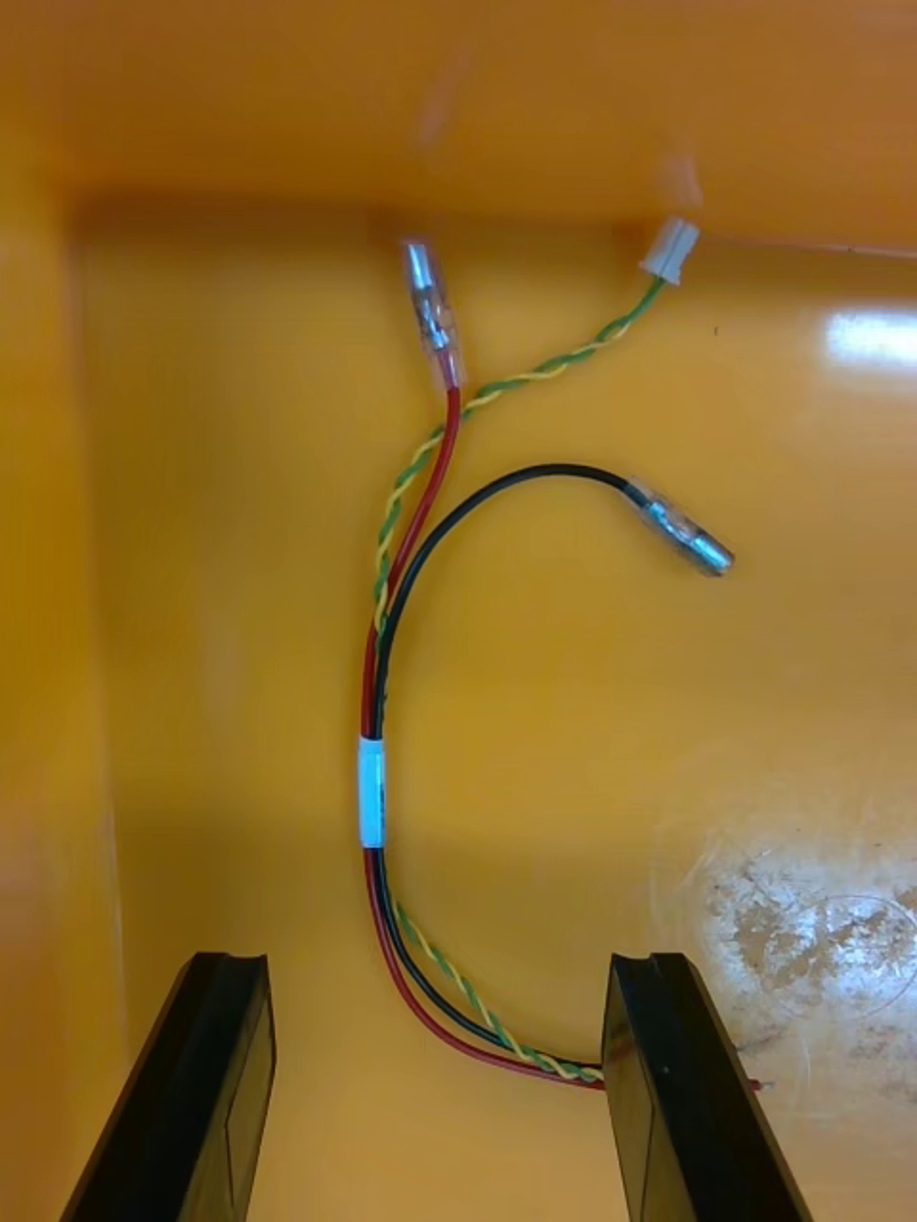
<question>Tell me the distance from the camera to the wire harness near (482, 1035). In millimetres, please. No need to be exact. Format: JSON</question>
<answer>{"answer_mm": 159}</answer>
